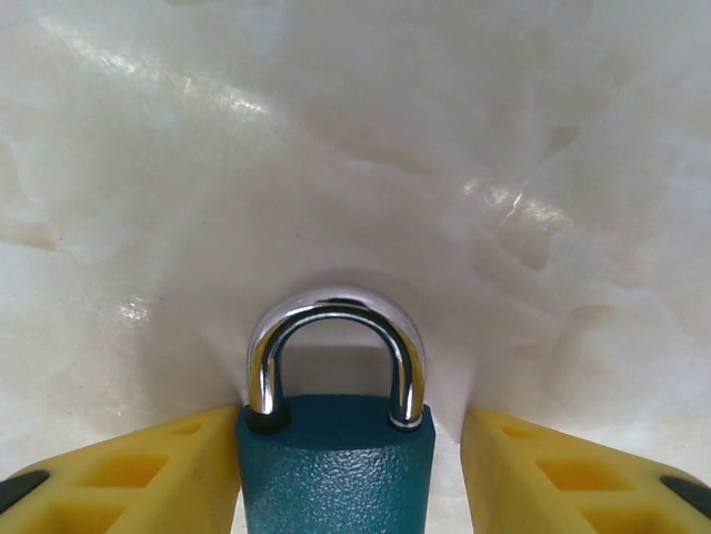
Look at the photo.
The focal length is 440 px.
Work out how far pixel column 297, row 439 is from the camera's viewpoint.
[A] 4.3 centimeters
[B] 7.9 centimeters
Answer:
B
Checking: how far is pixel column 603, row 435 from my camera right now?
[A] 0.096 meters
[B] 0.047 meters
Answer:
A
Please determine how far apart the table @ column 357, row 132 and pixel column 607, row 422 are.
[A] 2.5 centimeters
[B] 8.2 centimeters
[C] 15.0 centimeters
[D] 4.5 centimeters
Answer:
B
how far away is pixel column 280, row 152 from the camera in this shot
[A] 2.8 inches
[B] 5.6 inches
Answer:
A
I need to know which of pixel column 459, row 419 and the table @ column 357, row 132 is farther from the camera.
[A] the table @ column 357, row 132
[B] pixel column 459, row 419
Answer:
B
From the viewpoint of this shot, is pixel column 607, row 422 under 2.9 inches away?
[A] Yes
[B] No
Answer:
B
